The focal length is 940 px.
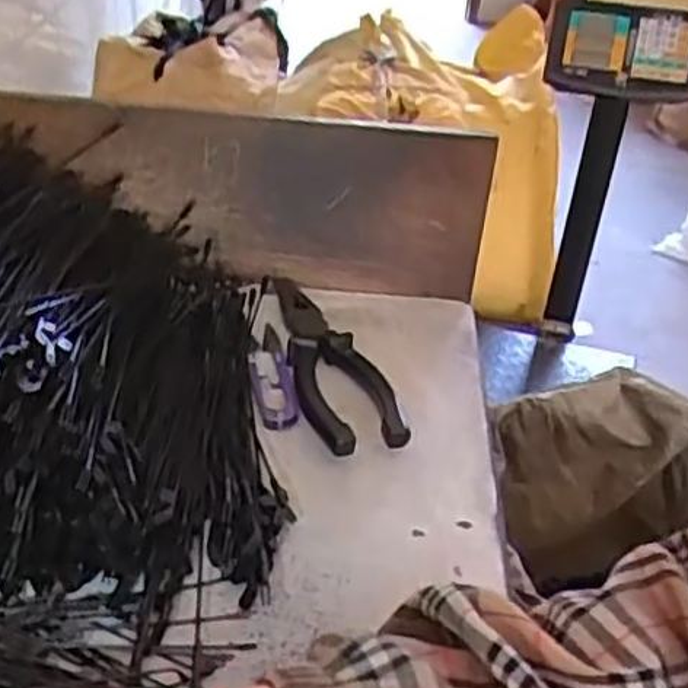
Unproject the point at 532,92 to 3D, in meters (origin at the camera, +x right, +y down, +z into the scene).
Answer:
(0.419, -0.558, 2.110)

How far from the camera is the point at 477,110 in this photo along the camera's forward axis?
2.045 metres

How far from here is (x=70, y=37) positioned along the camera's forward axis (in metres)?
2.267

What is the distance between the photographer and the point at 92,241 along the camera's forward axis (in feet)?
1.783

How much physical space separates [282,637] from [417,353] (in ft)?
0.745

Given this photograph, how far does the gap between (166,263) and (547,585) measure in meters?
0.588

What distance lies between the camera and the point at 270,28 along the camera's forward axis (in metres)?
1.652

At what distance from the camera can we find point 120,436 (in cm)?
42.9

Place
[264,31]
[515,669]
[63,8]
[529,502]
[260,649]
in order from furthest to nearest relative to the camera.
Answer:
1. [63,8]
2. [264,31]
3. [529,502]
4. [260,649]
5. [515,669]

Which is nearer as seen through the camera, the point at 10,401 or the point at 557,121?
the point at 10,401

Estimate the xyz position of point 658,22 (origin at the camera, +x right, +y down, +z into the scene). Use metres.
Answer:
(0.514, -0.526, 1.561)

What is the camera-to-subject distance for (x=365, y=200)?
1.982 ft

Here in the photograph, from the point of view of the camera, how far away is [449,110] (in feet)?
5.092

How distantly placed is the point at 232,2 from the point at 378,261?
1361 mm

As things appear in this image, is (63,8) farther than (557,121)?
Yes

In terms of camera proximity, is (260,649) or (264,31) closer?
(260,649)

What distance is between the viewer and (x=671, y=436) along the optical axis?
2.634 feet

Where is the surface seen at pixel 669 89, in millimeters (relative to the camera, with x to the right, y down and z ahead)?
(552, -431, 1613)

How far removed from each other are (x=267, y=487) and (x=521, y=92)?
6.097 feet

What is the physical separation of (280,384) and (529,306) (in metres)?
1.731

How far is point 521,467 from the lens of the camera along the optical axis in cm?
87.2

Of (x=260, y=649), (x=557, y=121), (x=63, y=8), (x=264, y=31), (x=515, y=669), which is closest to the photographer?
(x=515, y=669)

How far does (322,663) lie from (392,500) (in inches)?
7.44
